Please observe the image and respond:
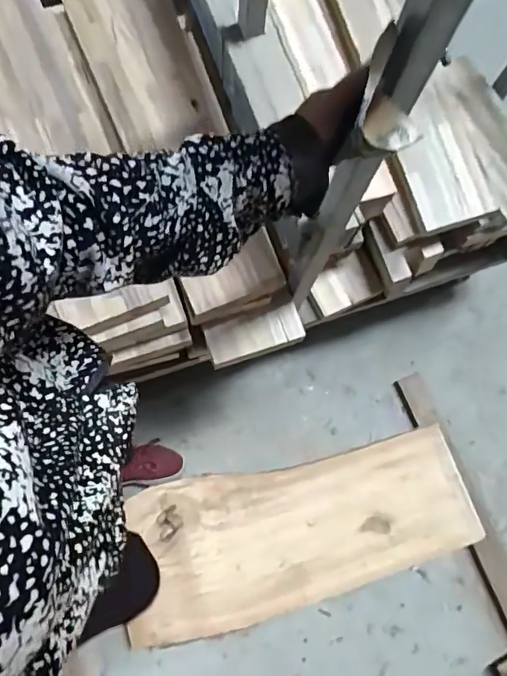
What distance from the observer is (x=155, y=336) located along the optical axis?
0.800 metres

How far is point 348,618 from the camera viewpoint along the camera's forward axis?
1.127 m

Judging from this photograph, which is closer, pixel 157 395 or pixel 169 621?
pixel 169 621

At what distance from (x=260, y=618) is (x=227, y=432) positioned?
41.5cm

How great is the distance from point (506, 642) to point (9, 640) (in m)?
1.313

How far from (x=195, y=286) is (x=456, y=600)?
3.326 feet

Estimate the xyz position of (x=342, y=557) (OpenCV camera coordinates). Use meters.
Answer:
(0.200, 0.497, 1.113)

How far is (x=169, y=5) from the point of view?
917 mm

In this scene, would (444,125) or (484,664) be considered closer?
(444,125)

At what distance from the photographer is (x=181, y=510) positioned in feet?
3.695

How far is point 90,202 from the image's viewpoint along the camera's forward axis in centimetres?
29.2

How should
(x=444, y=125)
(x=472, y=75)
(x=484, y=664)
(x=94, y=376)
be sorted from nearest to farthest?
(x=94, y=376) < (x=444, y=125) < (x=472, y=75) < (x=484, y=664)

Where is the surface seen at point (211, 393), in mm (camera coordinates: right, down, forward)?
(-108, 142, 1275)

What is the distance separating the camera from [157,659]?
3.669 ft

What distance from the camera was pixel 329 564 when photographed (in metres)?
1.113

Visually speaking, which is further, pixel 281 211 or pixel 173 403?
pixel 173 403

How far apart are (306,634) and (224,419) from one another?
0.524 meters

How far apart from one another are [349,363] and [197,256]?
0.974 meters

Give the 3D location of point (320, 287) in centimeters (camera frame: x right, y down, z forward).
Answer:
(14.1, -10.7, 104.3)

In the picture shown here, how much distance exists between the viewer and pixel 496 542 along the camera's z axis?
1142mm

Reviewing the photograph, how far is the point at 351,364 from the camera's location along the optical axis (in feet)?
4.247

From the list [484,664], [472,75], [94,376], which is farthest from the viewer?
[484,664]

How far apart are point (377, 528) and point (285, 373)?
0.429 metres
